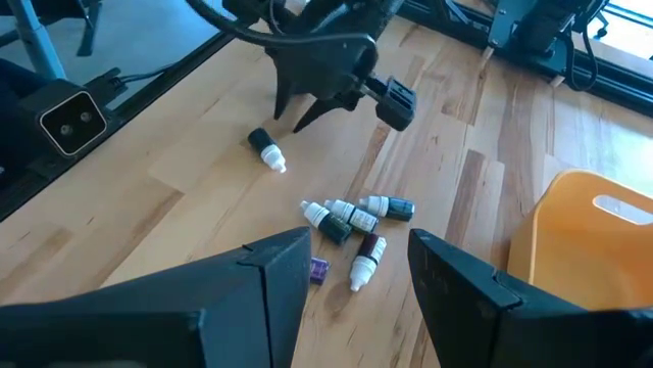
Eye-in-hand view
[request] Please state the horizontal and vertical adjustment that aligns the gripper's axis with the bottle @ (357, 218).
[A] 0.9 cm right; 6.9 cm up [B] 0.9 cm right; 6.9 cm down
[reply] B
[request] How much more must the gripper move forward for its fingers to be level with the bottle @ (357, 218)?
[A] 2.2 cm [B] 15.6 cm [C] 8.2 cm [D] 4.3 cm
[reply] B
